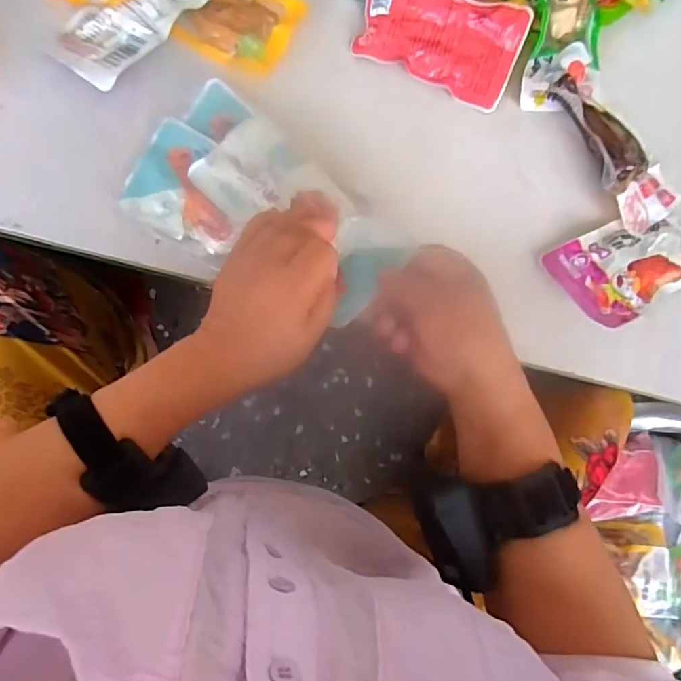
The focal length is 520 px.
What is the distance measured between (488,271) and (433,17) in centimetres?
21.7

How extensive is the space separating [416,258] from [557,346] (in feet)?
0.541

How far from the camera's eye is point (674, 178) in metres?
0.526

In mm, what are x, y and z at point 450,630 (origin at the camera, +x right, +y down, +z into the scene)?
(48, 130, 228)

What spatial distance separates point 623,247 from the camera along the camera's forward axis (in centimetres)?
47.1

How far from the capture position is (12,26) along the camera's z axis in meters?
0.414

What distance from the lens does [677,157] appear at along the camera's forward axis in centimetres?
53.7

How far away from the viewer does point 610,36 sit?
1.716 feet

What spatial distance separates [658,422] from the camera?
811 millimetres

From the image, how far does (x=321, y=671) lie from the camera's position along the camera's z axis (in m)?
0.191

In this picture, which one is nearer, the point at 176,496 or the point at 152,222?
the point at 176,496

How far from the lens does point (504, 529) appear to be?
31.2 cm

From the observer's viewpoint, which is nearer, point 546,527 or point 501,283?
point 546,527

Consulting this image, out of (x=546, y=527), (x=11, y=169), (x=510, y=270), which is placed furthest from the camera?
(x=510, y=270)

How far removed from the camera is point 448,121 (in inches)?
19.07

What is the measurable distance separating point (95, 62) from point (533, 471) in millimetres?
428

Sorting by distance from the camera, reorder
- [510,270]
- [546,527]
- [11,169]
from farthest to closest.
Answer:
[510,270] → [11,169] → [546,527]

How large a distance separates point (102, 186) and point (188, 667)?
0.361 metres

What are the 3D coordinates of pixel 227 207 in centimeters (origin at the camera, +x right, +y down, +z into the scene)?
(-8.5, -9.5, 39.0)

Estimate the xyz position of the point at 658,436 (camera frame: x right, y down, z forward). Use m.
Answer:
(0.468, 0.149, 0.835)

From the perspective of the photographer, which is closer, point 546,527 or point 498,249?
point 546,527

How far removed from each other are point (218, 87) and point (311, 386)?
1.745 ft

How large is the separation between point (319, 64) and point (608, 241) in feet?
0.923
